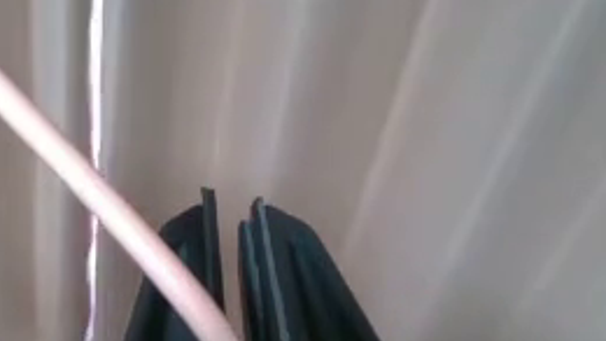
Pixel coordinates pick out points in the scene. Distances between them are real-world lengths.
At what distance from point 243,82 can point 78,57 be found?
0.569 feet

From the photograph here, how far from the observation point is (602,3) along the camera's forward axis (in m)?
0.639

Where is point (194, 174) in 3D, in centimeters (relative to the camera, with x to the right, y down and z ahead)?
(-11.9, 0.4, 82.7)

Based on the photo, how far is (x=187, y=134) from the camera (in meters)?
0.792

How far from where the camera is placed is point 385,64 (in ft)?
2.314

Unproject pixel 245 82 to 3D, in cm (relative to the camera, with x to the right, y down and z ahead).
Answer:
(-5.7, -8.3, 74.4)

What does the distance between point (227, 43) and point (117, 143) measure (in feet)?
0.613

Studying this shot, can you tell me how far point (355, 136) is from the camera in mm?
757

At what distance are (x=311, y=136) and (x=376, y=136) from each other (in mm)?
63

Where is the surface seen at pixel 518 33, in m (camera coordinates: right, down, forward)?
(0.170, -0.108, 0.666)

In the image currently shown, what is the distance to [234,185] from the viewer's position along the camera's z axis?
0.822m

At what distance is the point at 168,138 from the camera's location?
801 millimetres

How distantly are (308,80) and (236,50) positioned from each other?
0.073m

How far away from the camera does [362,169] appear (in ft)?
2.559

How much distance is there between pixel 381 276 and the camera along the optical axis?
86.1 centimetres

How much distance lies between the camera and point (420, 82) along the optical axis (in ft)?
2.327
